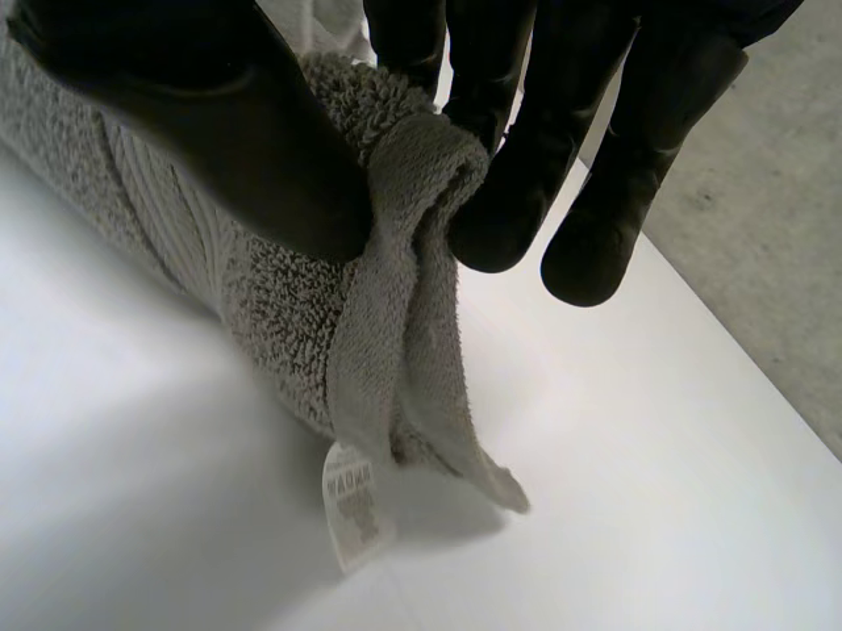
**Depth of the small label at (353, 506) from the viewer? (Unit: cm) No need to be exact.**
Roughly 20 centimetres.

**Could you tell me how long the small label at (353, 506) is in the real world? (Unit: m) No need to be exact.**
Probably 0.04 metres.

